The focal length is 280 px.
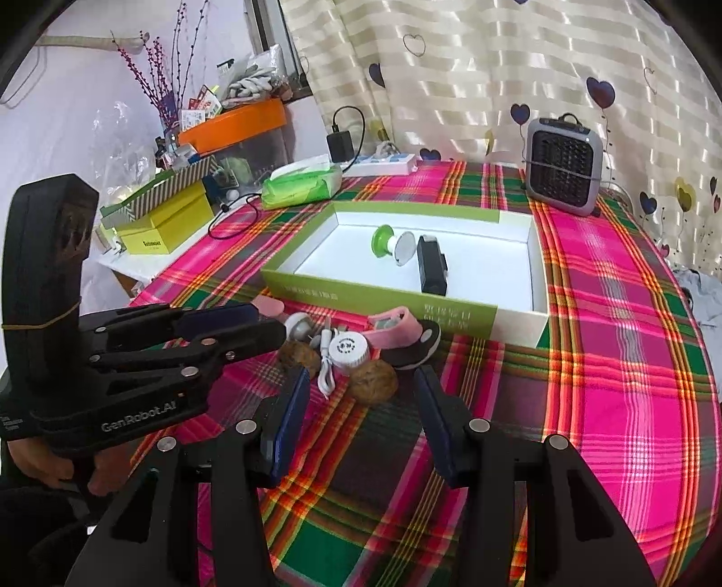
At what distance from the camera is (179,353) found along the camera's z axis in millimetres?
103

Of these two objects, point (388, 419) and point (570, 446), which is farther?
point (388, 419)

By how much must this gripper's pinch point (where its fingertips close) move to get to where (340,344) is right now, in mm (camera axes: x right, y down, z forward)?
(-15, -7, 62)

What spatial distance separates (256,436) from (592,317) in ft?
0.84

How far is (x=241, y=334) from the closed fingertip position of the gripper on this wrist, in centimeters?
6.7

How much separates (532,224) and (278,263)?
0.872ft

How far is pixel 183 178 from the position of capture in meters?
0.43

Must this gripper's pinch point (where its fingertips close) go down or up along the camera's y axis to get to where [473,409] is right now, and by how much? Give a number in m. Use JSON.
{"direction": "down", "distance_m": 0.031}

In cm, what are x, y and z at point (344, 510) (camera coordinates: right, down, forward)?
(-0.9, 11.6, 12.4)

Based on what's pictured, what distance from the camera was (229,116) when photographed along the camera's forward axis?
45.1 centimetres

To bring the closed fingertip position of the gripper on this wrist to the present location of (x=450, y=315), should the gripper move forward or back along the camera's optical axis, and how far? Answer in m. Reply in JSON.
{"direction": "forward", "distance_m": 0.061}

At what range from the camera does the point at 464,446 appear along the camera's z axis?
0.07 metres

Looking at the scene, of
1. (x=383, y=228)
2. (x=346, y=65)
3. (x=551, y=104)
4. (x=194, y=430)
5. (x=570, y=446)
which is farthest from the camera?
(x=346, y=65)

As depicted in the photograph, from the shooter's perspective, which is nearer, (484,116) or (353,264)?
(353,264)

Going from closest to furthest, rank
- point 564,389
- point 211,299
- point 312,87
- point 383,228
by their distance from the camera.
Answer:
point 564,389, point 383,228, point 211,299, point 312,87

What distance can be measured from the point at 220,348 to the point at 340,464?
0.317ft

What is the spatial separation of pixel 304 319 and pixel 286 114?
0.66m

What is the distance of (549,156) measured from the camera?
28.3 centimetres

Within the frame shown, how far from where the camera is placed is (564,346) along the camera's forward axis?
0.555 feet

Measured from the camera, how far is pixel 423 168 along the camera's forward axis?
50.5cm

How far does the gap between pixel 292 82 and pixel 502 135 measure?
53.3 cm

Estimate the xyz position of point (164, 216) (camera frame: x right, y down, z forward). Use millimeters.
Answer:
(-380, -166, 422)

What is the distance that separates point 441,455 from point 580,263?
0.28 m

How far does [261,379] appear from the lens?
203 millimetres

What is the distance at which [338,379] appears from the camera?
0.19 m

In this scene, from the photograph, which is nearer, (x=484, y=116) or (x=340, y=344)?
(x=340, y=344)

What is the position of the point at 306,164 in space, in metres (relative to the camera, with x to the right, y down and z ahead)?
(-0.094, -0.243, 0.439)
